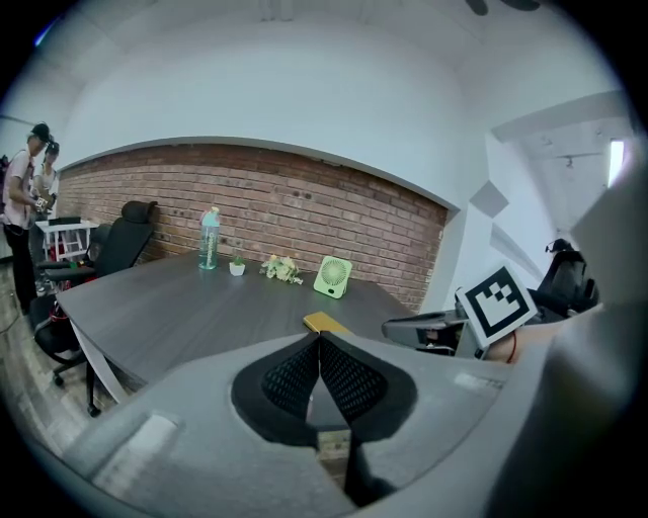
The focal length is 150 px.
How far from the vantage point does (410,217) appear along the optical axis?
39.30 inches

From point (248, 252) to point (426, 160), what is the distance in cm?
130.3

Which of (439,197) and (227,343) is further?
(439,197)

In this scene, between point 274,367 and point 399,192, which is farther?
point 399,192

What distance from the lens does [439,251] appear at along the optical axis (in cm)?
107.6

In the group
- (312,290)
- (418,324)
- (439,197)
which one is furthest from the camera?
(439,197)

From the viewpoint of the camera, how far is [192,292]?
0.394 m

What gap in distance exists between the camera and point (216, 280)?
525mm

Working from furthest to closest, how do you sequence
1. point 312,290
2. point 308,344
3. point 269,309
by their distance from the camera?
1. point 312,290
2. point 269,309
3. point 308,344

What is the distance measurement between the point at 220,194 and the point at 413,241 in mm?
1364

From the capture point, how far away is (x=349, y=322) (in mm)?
472

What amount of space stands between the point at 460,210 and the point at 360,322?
1168 millimetres

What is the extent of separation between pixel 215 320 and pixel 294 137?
35.17 inches

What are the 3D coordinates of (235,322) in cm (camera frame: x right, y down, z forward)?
(-22.2, 16.6, 34.1)

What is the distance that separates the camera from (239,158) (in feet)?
2.593

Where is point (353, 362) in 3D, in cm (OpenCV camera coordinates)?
(1.7, 5.7, 7.2)

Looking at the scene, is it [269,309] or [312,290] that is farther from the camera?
[312,290]

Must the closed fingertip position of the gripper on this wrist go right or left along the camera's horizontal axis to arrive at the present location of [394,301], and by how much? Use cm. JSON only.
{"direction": "right", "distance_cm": 36.3}

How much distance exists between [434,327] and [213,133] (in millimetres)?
1205

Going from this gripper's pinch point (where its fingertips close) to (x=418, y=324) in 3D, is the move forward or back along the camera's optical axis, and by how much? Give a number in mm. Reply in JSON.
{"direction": "forward", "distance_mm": 57}

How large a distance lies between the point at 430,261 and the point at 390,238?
0.445 meters

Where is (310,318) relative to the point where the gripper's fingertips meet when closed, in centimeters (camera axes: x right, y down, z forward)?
(-4.4, 12.2, 30.9)

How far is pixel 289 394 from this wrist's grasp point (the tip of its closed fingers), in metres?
0.055

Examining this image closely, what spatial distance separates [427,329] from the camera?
0.155m

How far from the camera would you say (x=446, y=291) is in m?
0.951

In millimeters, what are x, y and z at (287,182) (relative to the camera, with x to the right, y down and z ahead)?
(-218, -454, 861)

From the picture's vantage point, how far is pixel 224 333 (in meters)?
0.290
